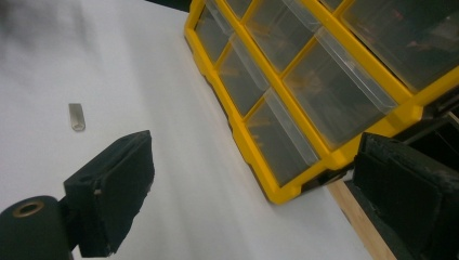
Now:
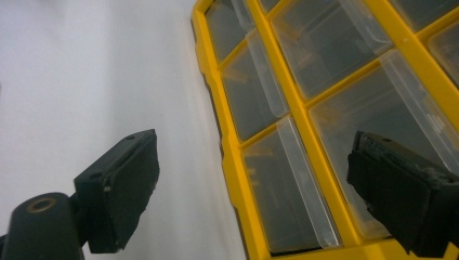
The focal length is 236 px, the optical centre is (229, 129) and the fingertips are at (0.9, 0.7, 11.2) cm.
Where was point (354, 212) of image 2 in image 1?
[324, 137]
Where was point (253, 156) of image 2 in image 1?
[254, 124]
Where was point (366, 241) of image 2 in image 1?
[332, 150]
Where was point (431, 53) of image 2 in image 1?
[343, 24]
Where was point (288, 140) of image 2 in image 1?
[273, 103]
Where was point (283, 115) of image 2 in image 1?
[266, 88]
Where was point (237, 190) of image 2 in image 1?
[248, 151]
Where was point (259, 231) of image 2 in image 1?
[269, 175]
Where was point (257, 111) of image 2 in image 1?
[250, 93]
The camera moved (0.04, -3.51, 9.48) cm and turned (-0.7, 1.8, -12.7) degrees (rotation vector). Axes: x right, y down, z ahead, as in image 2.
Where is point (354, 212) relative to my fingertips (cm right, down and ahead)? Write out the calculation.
In image 1: (324, 137)
Lens distortion: small
Without the rotation = (324, 137) rotated by (0.7, -1.8, 12.7) degrees = (312, 154)
Shift in y = 154 - 212 = -58 px
Pixels from centre = 154 - 129 = 25 px
Depth = (focal length * move down - pixels from centre * move ahead) / shift = (236 * (-3.51) - 25 * 9.48) / (-58) = (-828.36 - 237) / (-58) = -1065.36 / (-58) = 18.4 cm
Right of the camera = (x - centre x) * depth / focal length = (354 - 229) * 18.4 / 236 = 9.7 cm
Down from the camera = (y - centre y) * depth / focal length = (212 - 129) * 18.4 / 236 = 6.5 cm
From the fingertips = (right, down, depth) - fingertips = (9.7, 6.5, 18.4) - (0.9, 0.7, 11.2) = (8.8, 5.8, 7.2) cm
Between the fingers? no
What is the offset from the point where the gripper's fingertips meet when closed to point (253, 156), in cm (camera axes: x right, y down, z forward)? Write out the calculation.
In image 1: (254, 124)
Lens distortion: small
Without the rotation = (254, 124) rotated by (0.7, -1.8, 12.7) degrees = (247, 126)
Shift in y = 126 - 156 = -30 px
Pixels from centre = 126 - 129 = -3 px
Depth = (focal length * move down - pixels from centre * move ahead) / shift = (236 * (-3.51) - (-3) * 9.48) / (-30) = (-828.36 - (-28.44)) / (-30) = -799.92 / (-30) = 26.7 cm
Right of the camera = (x - centre x) * depth / focal length = (253 - 229) * 26.7 / 236 = 2.7 cm
Down from the camera = (y - centre y) * depth / focal length = (156 - 129) * 26.7 / 236 = 3.1 cm
From the fingertips = (right, down, depth) - fingertips = (2.7, 3.1, 26.7) - (0.9, 0.7, 11.2) = (1.8, 2.4, 15.5) cm
Between the fingers? no
